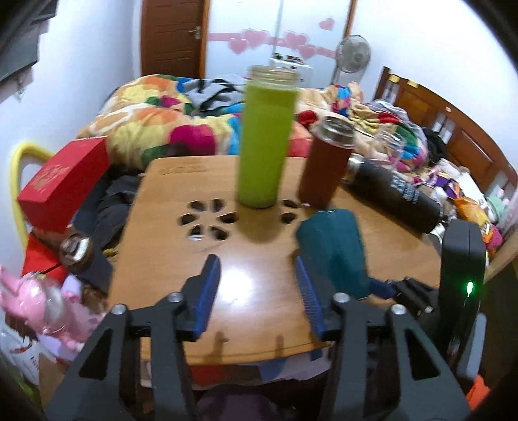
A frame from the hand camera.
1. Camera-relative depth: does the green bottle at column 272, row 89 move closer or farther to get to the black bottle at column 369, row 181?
farther
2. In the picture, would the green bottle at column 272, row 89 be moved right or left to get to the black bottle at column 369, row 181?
right
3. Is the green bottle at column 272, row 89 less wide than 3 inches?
Yes
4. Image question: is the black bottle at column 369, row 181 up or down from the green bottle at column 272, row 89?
down
